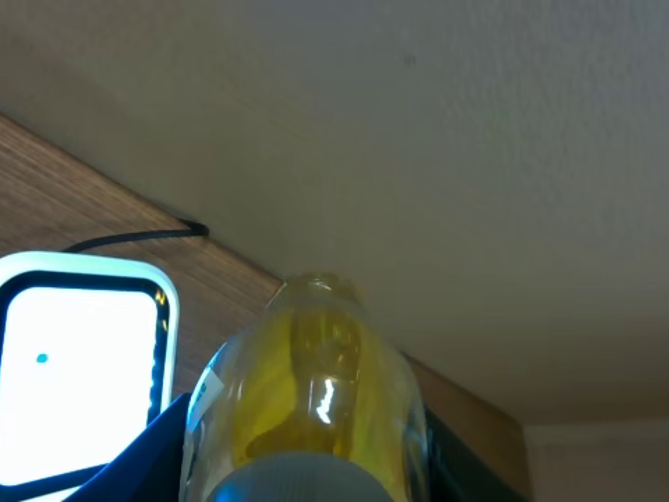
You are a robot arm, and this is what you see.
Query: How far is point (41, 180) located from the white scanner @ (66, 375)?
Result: About 5.8 inches apart.
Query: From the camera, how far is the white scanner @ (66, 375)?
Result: The white scanner @ (66, 375) sits about 6.7 inches away.
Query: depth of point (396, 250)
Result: About 13.7 inches from the camera.
